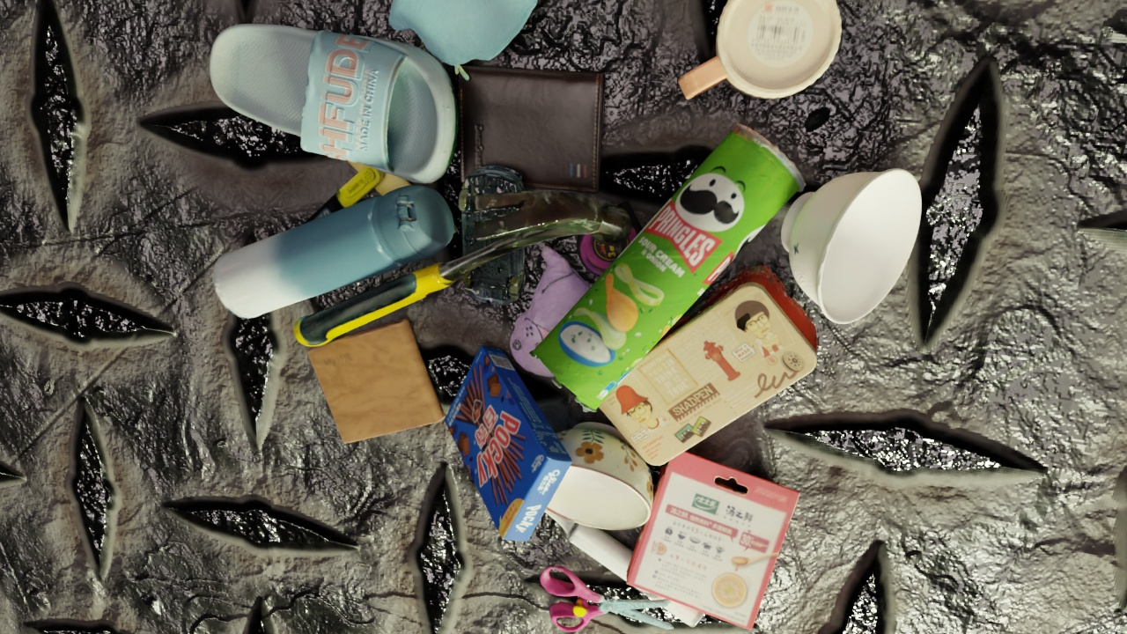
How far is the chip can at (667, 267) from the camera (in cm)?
61.7
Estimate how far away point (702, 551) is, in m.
0.680
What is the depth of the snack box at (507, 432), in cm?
67.9
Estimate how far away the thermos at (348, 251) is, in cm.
69.3
